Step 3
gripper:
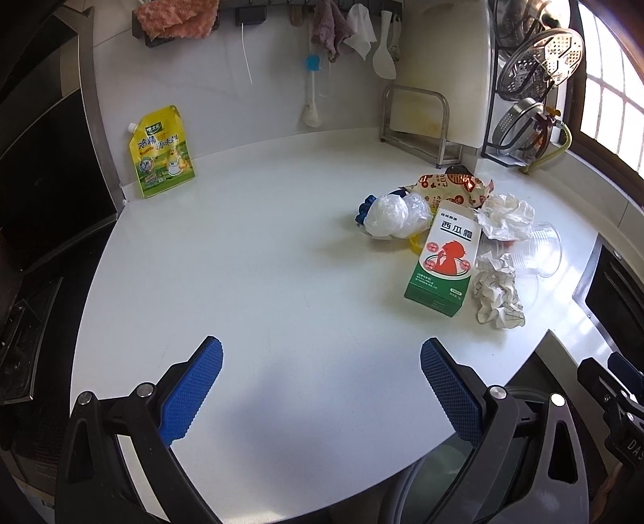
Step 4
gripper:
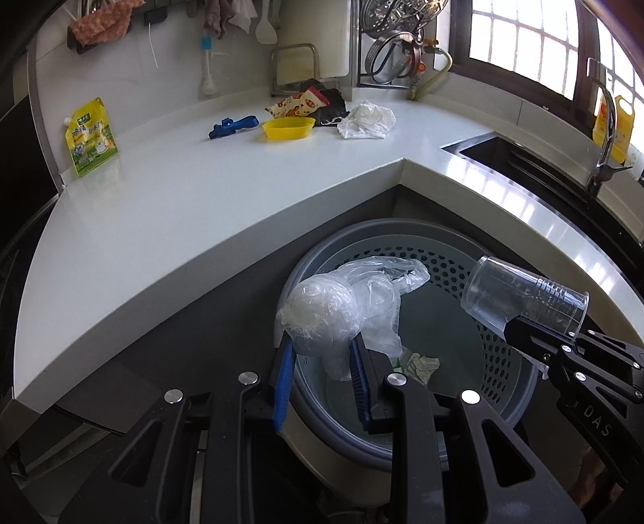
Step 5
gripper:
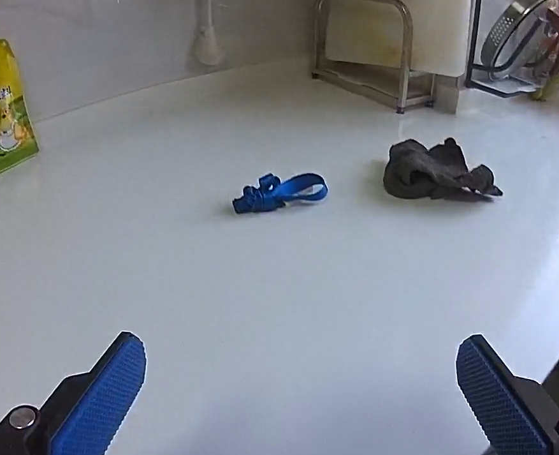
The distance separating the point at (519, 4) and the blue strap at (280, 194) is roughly 17.6 inches.
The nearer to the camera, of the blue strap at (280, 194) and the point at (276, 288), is the point at (276, 288).
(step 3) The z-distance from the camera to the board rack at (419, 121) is 18.2 inches.
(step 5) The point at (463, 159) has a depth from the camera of 14.1 inches.
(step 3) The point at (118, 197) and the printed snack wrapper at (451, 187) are 23.7 inches apart.
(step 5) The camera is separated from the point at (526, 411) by 2.7 inches.
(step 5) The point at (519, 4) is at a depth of 16.1 inches.
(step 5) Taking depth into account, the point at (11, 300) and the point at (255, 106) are 17.0 inches apart.
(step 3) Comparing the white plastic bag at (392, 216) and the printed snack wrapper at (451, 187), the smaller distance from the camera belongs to the white plastic bag.
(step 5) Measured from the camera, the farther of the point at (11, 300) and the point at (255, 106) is the point at (255, 106).
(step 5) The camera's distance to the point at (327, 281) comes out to 10.9 inches.
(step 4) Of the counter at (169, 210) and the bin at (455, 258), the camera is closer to the counter.
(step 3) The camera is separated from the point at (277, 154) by 20.4 inches.
